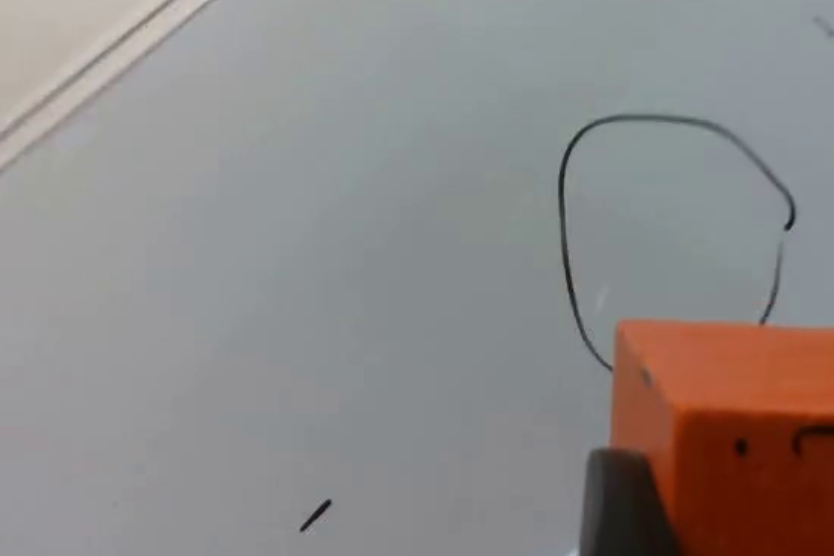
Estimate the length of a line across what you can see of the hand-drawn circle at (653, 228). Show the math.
Actual size ≈ 9.1 cm
Endpoints: (562, 257), (785, 187)
Apparent size = sqrt((785 - 562)^2 + (257 - 187)^2) = 234 px
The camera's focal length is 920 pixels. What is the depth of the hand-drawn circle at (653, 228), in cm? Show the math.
Depth = focal length * actual size / apparent size = 920 * 9.1 / 234 = 35.8 cm
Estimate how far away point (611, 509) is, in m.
0.098
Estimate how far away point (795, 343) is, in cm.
13.7
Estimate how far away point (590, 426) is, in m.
0.327
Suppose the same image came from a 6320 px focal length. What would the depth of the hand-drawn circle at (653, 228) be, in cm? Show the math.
Depth = focal length * actual size / apparent size = 6320 * 9.1 / 234 = 245.8 cm
